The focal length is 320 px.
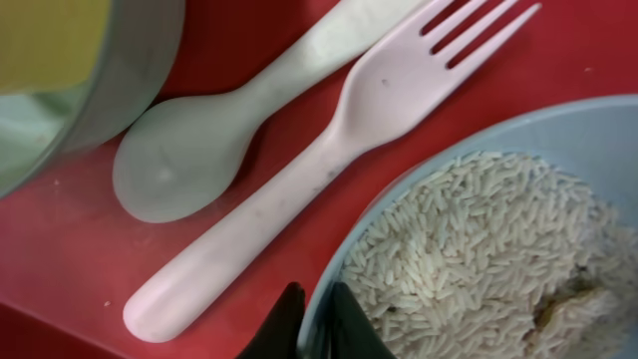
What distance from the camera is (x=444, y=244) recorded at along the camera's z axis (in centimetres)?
10.1

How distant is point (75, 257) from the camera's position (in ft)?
0.393

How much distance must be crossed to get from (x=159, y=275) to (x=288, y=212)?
0.051 metres

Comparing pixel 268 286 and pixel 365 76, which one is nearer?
pixel 365 76

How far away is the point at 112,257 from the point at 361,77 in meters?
0.109

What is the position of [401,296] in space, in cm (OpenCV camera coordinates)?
(2.7, 3.7, 10.1)

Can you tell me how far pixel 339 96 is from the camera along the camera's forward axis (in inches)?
3.88

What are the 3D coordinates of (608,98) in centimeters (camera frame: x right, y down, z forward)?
(7.9, -2.2, 8.6)

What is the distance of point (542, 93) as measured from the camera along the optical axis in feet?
0.311

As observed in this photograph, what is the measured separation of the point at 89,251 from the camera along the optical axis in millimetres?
119

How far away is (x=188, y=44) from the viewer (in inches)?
3.92

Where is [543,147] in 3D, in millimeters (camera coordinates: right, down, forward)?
(68, -9, 95)

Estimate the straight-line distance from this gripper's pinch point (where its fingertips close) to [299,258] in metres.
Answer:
0.019

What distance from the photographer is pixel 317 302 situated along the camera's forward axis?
0.080m

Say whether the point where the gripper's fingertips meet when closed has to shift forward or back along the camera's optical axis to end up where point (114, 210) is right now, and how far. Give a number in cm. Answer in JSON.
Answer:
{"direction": "forward", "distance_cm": 1.9}

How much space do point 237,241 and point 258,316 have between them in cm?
3.3

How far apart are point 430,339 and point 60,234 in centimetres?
13.5

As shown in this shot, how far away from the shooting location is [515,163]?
97 mm

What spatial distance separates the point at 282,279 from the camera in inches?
4.45

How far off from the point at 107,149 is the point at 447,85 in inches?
4.35

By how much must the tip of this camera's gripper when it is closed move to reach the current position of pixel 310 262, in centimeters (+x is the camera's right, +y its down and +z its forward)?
(-0.2, -0.6, 1.6)

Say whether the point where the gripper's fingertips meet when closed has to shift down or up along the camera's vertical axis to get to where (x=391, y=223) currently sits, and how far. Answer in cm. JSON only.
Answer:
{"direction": "up", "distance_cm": 2.1}

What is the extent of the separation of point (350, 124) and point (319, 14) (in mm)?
34
